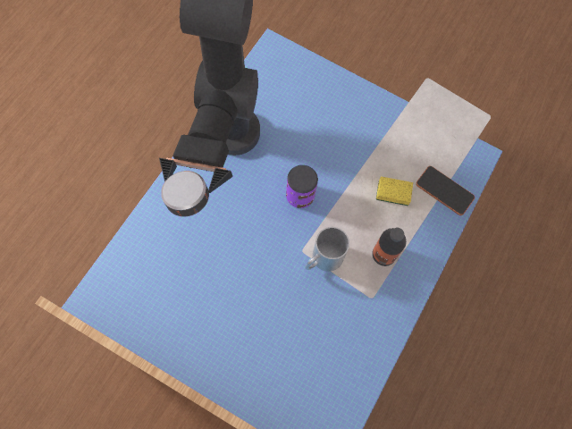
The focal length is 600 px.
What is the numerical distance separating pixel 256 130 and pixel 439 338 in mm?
1057

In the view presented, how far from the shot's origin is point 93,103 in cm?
237.6

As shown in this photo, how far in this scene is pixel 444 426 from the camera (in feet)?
6.542

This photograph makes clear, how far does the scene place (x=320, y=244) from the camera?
147.9 cm

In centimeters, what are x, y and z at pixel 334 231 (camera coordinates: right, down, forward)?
(11.6, 4.1, 140.7)

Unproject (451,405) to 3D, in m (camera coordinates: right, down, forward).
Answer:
(0.567, 0.653, 2.018)

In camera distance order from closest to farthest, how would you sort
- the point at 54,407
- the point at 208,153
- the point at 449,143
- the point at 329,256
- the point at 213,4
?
the point at 213,4 < the point at 208,153 < the point at 329,256 < the point at 449,143 < the point at 54,407

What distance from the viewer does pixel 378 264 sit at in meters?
1.468

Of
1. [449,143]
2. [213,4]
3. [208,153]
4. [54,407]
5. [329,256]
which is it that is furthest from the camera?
[54,407]

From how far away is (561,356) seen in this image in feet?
6.844

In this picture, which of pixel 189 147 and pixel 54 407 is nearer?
pixel 189 147

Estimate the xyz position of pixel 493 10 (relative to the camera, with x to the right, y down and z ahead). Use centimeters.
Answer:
(91.8, -90.2, 259.8)

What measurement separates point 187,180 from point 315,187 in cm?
38.9

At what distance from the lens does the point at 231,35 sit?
1.063 metres

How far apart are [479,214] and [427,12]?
943mm

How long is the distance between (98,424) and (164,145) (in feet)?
3.376

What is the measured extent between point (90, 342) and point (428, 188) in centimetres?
126.6

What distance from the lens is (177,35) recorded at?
98.35 inches

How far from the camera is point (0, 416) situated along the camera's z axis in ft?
6.461

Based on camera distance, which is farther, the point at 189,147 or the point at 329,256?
the point at 329,256

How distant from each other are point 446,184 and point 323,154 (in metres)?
0.332

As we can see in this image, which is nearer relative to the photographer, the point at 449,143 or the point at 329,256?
the point at 329,256

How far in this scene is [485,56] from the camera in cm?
251.3
